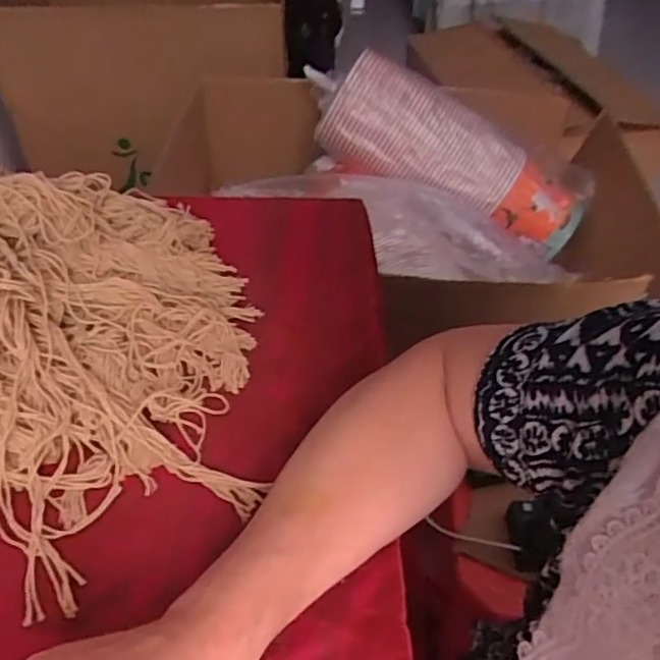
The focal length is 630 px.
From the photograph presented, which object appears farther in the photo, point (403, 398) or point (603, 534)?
point (403, 398)

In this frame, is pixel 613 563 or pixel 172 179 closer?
pixel 613 563

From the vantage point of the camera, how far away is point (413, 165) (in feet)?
3.282

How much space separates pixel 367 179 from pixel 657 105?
3.095ft

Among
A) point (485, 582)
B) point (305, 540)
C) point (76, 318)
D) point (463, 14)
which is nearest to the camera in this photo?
point (305, 540)

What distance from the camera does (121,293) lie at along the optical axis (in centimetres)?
48.2

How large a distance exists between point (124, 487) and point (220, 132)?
1202mm

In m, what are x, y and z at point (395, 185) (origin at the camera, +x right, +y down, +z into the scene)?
(0.096, -0.211, 0.925)

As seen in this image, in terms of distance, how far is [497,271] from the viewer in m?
0.917

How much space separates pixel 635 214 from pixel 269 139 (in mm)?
812

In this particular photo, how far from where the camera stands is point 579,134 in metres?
1.395

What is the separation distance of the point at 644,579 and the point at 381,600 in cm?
15.3

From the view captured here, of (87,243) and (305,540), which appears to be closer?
(305,540)

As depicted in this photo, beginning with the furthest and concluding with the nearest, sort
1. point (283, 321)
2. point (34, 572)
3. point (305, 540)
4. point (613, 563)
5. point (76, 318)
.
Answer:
point (283, 321), point (76, 318), point (34, 572), point (305, 540), point (613, 563)

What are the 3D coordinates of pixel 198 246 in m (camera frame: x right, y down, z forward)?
(-0.114, -0.071, 0.543)

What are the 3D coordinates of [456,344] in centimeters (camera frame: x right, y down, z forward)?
(7.9, 0.9, 39.2)

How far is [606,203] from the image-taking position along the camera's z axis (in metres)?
1.054

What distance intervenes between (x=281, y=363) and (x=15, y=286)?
0.627 ft

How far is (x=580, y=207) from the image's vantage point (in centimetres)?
104.9

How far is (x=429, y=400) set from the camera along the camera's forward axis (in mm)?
365

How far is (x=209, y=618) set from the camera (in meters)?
0.289

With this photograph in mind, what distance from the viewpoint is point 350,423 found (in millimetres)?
361

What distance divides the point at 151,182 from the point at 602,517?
1.540 metres
